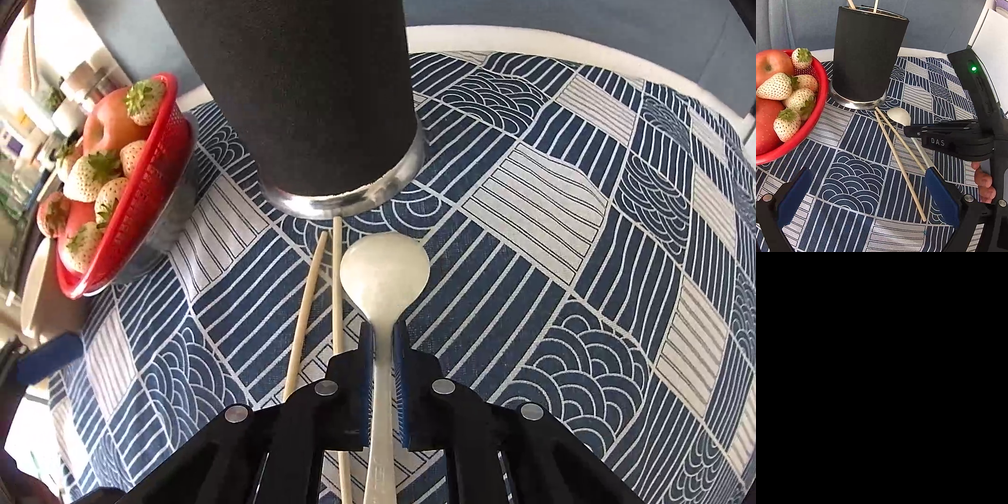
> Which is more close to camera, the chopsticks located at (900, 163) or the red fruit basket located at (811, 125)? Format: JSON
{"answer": "red fruit basket"}
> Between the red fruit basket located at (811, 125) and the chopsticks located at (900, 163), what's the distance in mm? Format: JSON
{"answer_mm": 130}
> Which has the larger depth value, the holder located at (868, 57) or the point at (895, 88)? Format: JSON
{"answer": "point at (895, 88)"}
